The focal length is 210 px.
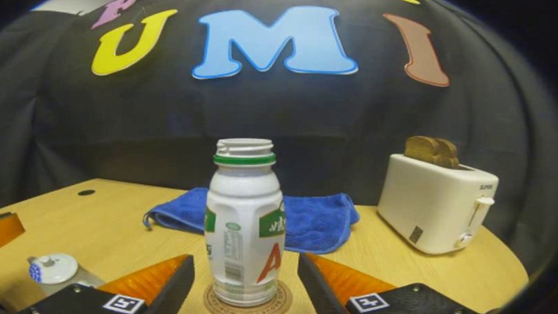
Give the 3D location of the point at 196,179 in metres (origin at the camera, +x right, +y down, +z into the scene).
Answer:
(-0.220, 0.067, 0.523)

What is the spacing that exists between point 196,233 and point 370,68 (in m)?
0.539

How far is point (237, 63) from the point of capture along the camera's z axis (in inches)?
16.86

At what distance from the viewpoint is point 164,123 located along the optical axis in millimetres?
485

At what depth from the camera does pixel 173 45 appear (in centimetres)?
42.1

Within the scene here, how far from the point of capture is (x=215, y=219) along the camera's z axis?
0.126 m

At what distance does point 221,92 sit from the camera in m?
0.451

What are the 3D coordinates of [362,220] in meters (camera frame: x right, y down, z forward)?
(0.192, 0.144, 0.405)

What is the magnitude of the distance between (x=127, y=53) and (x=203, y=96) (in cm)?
33.7

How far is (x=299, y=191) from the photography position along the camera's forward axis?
0.500 meters

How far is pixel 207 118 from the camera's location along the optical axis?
47.3cm

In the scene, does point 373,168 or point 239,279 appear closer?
point 239,279

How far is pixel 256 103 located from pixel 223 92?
8.3 cm

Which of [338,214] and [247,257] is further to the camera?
[338,214]

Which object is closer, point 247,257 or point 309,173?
point 247,257

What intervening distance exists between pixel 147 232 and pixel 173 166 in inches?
10.94

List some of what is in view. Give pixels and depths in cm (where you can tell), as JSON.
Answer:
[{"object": "coaster", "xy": [214, 308], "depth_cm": 13.8}, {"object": "table", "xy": [122, 229], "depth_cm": 26.4}, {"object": "water bottle", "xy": [245, 229]}]

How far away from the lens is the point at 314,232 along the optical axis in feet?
0.991
